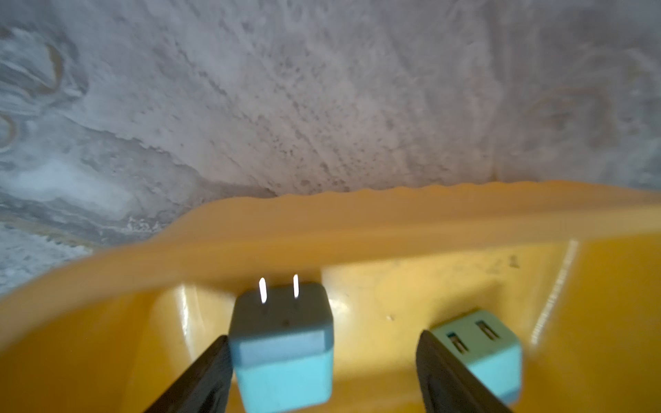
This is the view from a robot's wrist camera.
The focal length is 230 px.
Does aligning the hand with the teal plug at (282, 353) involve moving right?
No

